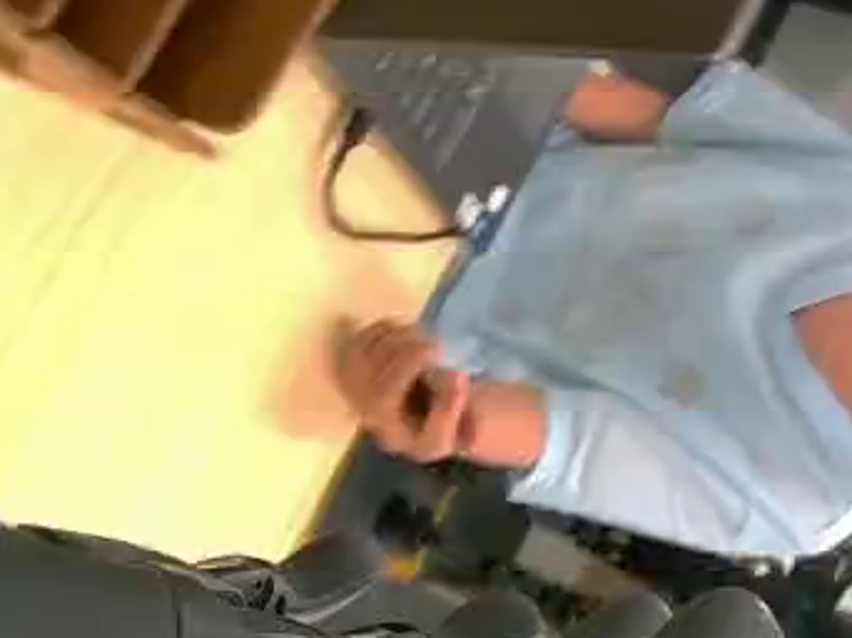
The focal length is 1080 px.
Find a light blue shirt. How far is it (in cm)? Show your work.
Pixel: (643, 280)
Edges: (586, 517), (834, 125)
Apparent span = √((834 - 586)² + (517 - 125)²) = 464 px
True span ≈ 43.5 cm
Depth = focal length × true span / apparent span = 1080 × 43.5 / 464 = 101.2 cm
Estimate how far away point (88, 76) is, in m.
0.28
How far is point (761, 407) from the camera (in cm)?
95.5
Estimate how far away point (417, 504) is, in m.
2.05
